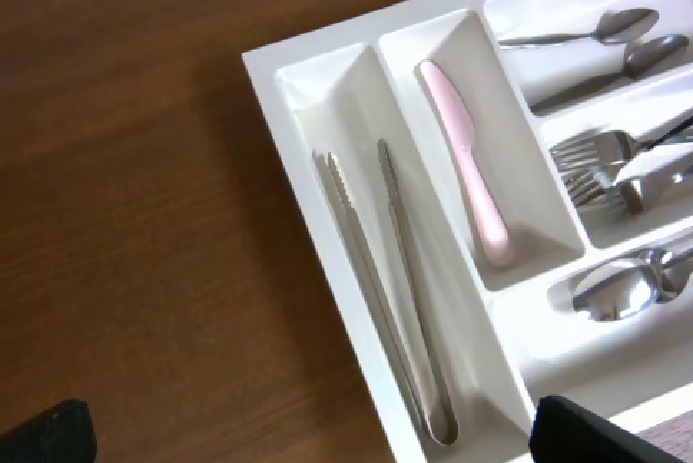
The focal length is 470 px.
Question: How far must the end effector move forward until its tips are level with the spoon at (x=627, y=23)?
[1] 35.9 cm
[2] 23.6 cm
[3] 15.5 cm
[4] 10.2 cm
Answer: 1

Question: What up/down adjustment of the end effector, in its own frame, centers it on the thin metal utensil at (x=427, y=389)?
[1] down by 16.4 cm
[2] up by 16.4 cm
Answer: 1

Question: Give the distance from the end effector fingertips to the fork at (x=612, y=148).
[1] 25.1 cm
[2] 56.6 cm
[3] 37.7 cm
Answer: 3

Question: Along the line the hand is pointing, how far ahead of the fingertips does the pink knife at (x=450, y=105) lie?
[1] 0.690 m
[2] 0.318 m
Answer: 2

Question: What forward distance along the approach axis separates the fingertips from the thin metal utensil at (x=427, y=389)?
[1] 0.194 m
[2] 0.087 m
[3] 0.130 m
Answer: 1

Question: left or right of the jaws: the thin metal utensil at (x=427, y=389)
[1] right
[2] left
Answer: 1

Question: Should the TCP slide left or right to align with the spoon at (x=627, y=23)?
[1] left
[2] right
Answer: 2

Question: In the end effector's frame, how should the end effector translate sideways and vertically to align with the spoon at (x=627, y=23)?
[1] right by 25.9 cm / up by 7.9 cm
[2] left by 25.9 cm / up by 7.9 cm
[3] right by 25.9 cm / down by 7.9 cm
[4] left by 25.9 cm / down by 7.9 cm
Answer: 1

